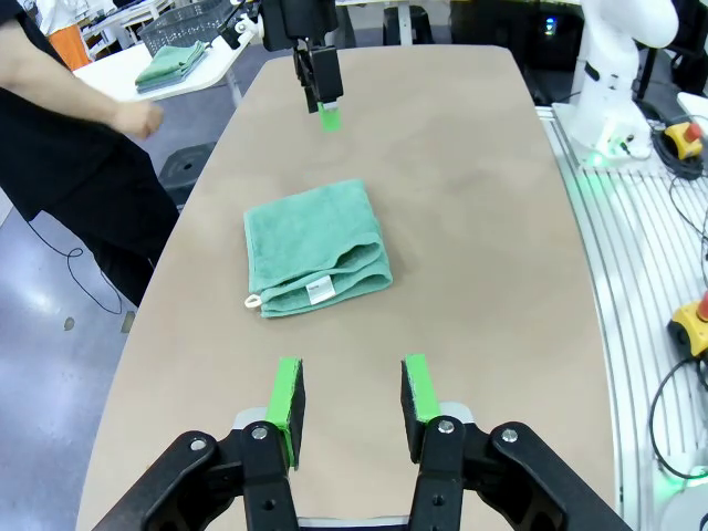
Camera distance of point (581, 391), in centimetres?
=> 36.6
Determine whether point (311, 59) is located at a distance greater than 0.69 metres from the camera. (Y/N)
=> N
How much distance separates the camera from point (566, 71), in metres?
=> 2.240
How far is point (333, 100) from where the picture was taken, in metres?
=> 0.423
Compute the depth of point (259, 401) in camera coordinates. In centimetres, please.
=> 41.5
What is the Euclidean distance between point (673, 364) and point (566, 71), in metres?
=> 2.524
